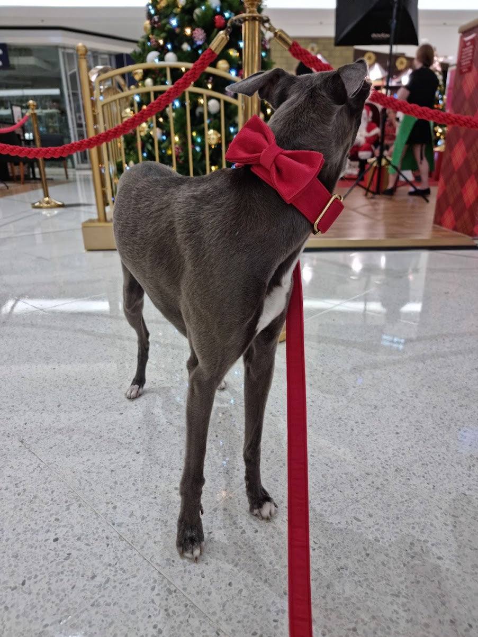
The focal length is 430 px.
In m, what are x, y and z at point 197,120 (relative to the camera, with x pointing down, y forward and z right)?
(-1.96, 4.27, -0.41)

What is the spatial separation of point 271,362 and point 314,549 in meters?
0.53

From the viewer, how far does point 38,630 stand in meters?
0.98

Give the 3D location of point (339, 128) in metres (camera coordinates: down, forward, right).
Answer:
(-0.43, 0.98, 0.23)

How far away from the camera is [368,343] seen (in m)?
2.44

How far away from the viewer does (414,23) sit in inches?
205

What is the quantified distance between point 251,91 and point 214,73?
115 inches

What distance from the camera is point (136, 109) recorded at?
3.92 meters

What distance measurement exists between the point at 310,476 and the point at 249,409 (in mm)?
389

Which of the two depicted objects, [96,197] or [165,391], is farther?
[96,197]

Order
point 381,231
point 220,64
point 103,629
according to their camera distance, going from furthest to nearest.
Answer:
1. point 381,231
2. point 220,64
3. point 103,629

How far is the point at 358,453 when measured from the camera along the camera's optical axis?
1568mm

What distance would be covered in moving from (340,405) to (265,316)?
3.23 feet

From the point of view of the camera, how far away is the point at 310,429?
5.59ft

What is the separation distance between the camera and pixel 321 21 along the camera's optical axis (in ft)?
37.7

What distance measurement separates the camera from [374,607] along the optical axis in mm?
1046

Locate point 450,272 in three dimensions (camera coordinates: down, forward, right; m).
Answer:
(-0.38, 3.59, 1.76)

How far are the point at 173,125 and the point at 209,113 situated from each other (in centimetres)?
42

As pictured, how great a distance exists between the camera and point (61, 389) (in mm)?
1968

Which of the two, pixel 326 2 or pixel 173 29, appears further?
pixel 326 2

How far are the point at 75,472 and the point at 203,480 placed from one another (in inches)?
21.2

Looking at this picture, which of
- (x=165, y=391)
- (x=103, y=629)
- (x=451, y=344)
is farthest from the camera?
(x=451, y=344)

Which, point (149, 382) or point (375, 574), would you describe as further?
point (149, 382)
